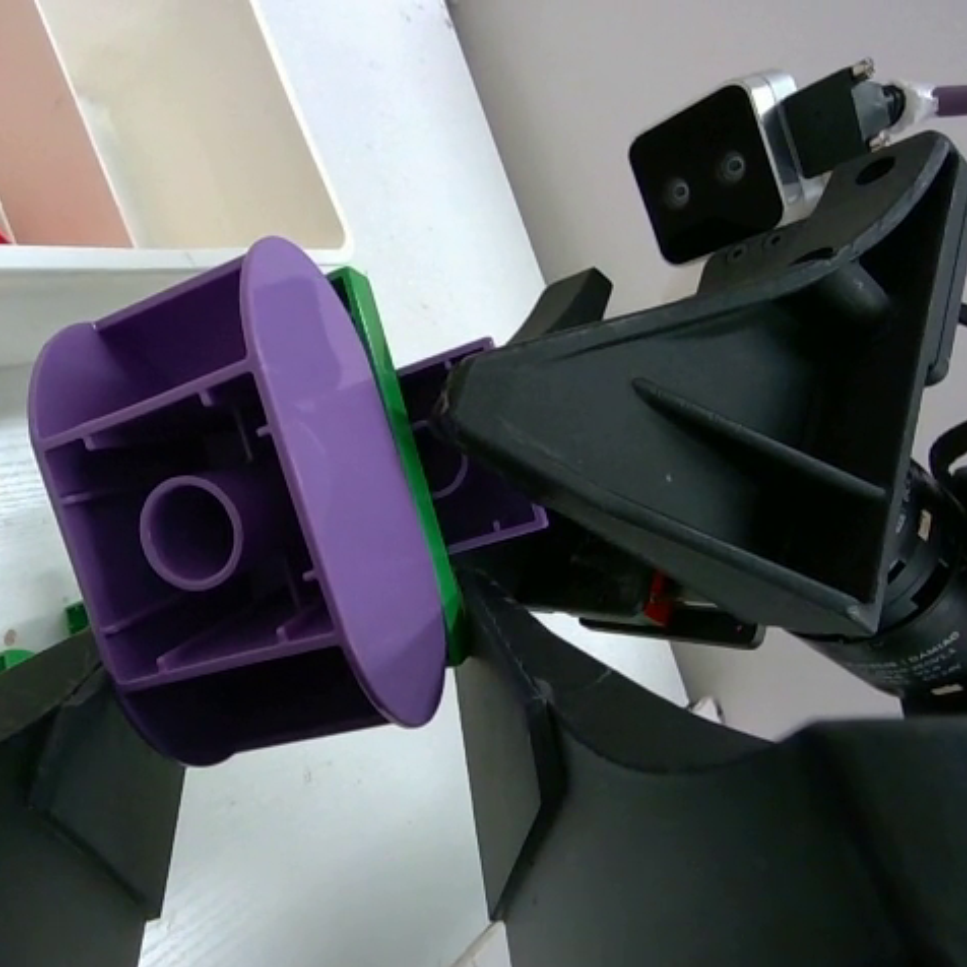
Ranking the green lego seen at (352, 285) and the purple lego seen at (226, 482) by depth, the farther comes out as the green lego.
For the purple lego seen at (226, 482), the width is 0.045 m.
